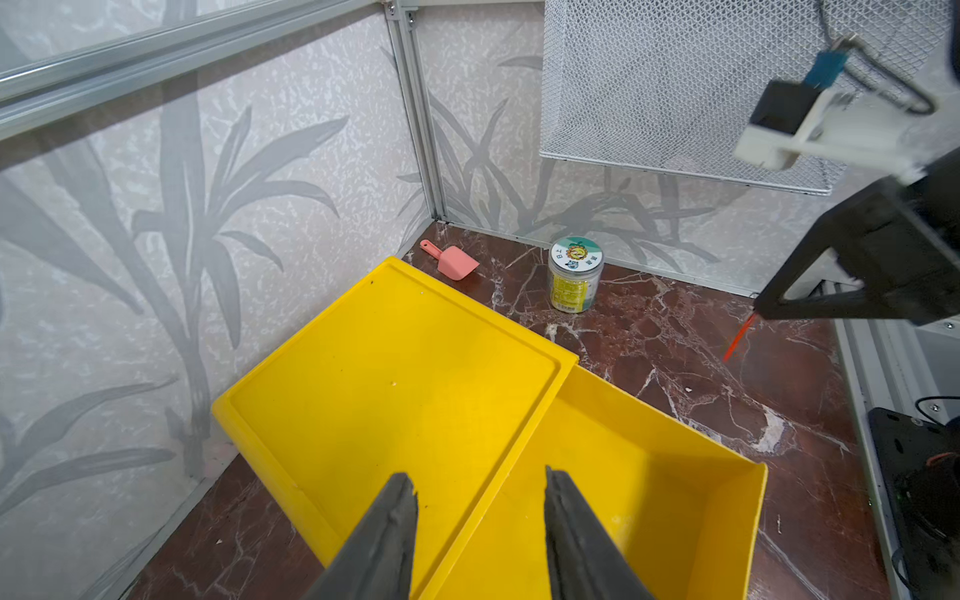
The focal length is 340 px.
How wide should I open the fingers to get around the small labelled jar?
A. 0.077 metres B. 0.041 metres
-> A.
